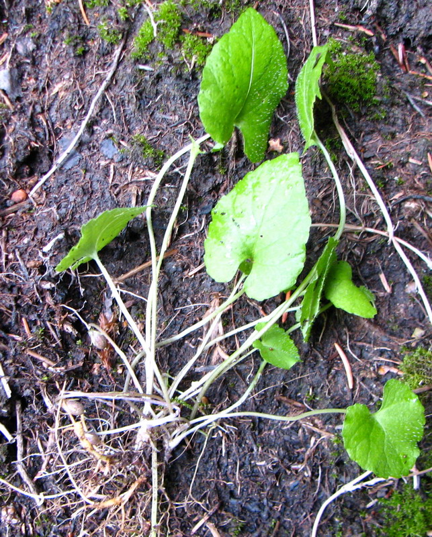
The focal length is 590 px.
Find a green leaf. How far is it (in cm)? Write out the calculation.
Position in the image: (244, 84)
Edge pixels: (248, 156), (254, 10)
Apparent size = sqrt((254 - 248)**2 + (156 - 10)**2) = 146 px
Actual size ~ 6.0 cm
Depth = focal length * actual size / apparent size = 590 * 6.0 / 146 = 24.2 cm
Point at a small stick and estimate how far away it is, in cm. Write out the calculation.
Position in the image: (84, 122)
Edge pixels: (31, 196), (125, 35)
Apparent size = sqrt((125 - 31)**2 + (196 - 35)**2) = 186 px
Actual size ~ 8.6 cm
Depth = focal length * actual size / apparent size = 590 * 8.6 / 186 = 27.3 cm
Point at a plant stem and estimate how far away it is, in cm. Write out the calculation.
Position in the image: (155, 263)
Edge pixels: (147, 392), (179, 150)
Apparent size = sqrt((179 - 147)**2 + (392 - 150)**2) = 244 px
Actual size ~ 10.3 cm
Depth = focal length * actual size / apparent size = 590 * 10.3 / 244 = 24.9 cm
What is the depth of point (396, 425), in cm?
22.7
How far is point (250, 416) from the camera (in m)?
0.25
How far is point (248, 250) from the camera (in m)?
0.23
